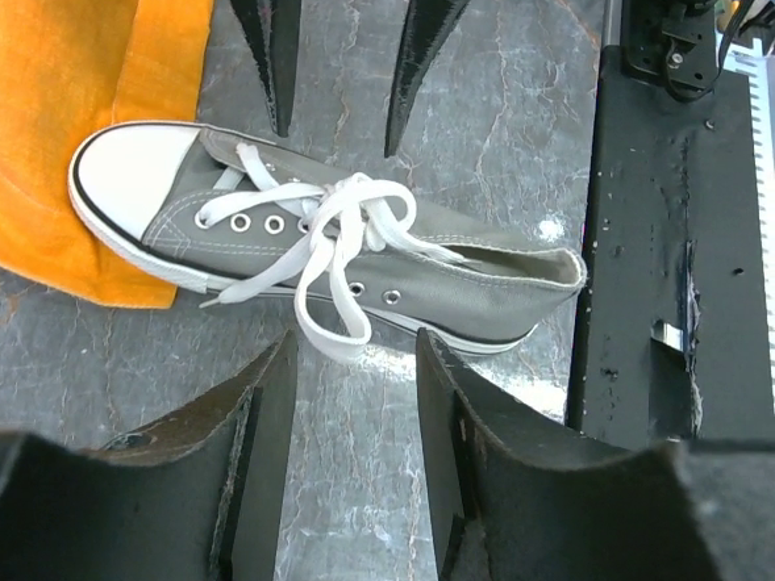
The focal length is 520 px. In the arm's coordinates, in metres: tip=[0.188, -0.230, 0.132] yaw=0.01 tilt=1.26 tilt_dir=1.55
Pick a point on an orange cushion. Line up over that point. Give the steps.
Orange cushion: pixel (54, 53)
Going straight down, the gripper lands at: (337, 406)
Offset right in the image ≈ -0.136 m
Offset up in the image ≈ 0.147 m
Image right, in the arm's axes = (cos(yaw), sin(yaw)) = (cos(0.01), sin(0.01)) = (1.000, 0.010)
Image up, in the arm's axes = (-sin(yaw), cos(yaw)) = (-0.010, 1.000)
Move = offset right × image right + offset up × image up = -0.136 × (1.000, 0.010) + 0.147 × (-0.010, 1.000) = (-0.137, 0.146) m
New position = tip + move = (0.188, -0.230) + (-0.137, 0.146) = (0.051, -0.084) m
Distance to move = √((-0.137)² + 0.146²) = 0.200 m
Lined up to begin with (within 0.02 m)? 0.200 ≥ 0.02, so no
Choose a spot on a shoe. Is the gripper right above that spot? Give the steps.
Shoe: pixel (215, 210)
Going straight down, the gripper lands at: (337, 406)
Offset right in the image ≈ -0.058 m
Offset up in the image ≈ 0.077 m
Image right, in the arm's axes = (cos(yaw), sin(yaw)) = (cos(0.01), sin(0.01)) = (1.000, 0.010)
Image up, in the arm's axes = (-sin(yaw), cos(yaw)) = (-0.010, 1.000)
Move = offset right × image right + offset up × image up = -0.058 × (1.000, 0.010) + 0.077 × (-0.010, 1.000) = (-0.059, 0.076) m
New position = tip + move = (0.188, -0.230) + (-0.059, 0.076) = (0.129, -0.154) m
Distance to move = √((-0.059)² + 0.076²) = 0.096 m
Lined up (within 0.02 m)? 0.096 ≥ 0.02, so no
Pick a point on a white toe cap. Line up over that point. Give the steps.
White toe cap: pixel (126, 168)
Going straight down, the gripper lands at: (337, 406)
Offset right in the image ≈ -0.105 m
Offset up in the image ≈ 0.104 m
Image right, in the arm's axes = (cos(yaw), sin(yaw)) = (cos(0.01), sin(0.01)) = (1.000, 0.010)
Image up, in the arm's axes = (-sin(yaw), cos(yaw)) = (-0.010, 1.000)
Move = offset right × image right + offset up × image up = -0.105 × (1.000, 0.010) + 0.104 × (-0.010, 1.000) = (-0.106, 0.103) m
New position = tip + move = (0.188, -0.230) + (-0.106, 0.103) = (0.082, -0.127) m
Distance to move = √((-0.106)² + 0.103²) = 0.148 m
Lined up to begin with (within 0.02 m)? 0.148 ≥ 0.02, so no
